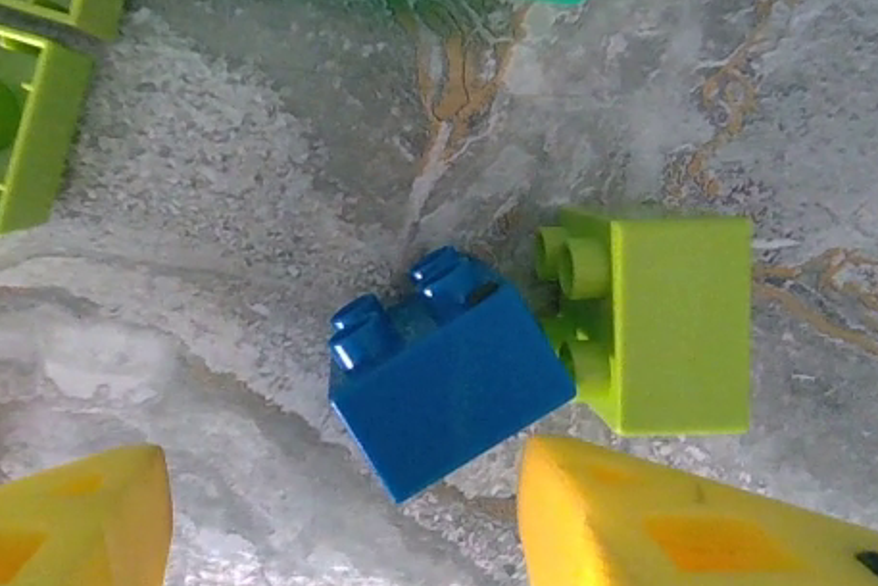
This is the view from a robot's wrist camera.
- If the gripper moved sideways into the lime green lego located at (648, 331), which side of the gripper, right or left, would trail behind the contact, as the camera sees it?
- Left.
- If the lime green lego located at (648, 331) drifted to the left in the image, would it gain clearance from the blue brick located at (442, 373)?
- No.
